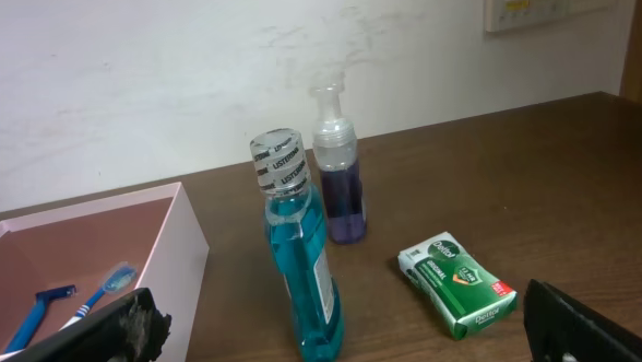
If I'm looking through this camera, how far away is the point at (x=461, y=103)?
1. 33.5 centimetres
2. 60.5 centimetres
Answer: 2
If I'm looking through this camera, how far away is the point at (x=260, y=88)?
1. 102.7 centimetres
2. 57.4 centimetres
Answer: 2
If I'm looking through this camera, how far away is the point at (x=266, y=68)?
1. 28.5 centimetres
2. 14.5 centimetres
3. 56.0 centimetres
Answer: 3
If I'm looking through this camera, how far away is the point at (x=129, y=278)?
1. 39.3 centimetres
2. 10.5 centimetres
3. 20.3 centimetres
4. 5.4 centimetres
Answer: 1
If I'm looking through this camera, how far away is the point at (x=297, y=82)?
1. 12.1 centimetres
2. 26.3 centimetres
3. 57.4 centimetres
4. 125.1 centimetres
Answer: 3
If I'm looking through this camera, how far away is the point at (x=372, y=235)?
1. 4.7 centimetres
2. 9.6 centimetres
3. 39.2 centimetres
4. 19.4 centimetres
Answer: 3
